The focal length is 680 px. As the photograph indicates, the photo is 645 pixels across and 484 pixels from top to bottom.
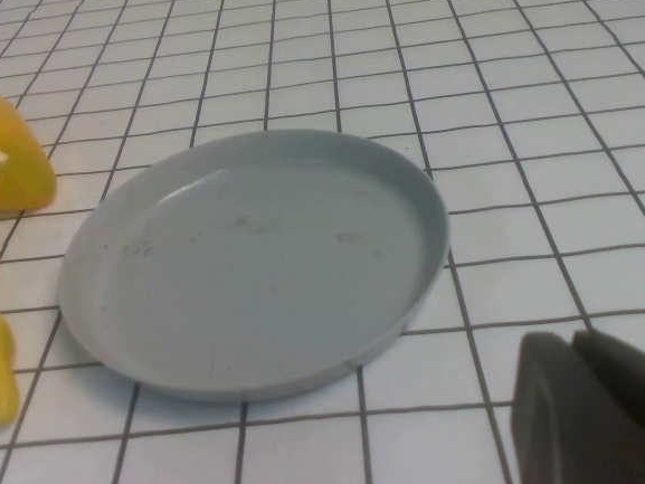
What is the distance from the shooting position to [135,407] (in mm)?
306

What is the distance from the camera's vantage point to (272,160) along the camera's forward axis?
43.3 cm

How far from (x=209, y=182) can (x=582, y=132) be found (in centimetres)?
23.7

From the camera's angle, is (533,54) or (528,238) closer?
(528,238)

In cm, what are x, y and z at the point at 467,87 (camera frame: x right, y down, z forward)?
(10.5, -11.1, 49.6)

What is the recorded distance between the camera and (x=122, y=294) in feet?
1.17

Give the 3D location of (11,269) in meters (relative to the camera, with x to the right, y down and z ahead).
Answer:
(-0.180, 0.016, 0.394)

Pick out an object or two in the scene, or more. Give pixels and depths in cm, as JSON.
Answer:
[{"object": "grey plate", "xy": [253, 256], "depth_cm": 36.8}]

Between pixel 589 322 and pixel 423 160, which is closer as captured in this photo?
pixel 589 322

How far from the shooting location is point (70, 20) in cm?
69.6

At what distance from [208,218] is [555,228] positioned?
0.638 ft

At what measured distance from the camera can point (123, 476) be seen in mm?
280

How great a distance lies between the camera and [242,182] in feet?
1.39

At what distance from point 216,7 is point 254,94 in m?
0.20

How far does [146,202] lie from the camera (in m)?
0.41

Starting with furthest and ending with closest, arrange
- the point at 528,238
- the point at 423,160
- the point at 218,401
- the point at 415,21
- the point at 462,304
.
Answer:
the point at 415,21, the point at 423,160, the point at 528,238, the point at 462,304, the point at 218,401

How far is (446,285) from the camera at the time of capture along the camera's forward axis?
1.122 feet

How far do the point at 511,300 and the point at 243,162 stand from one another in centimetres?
19.2
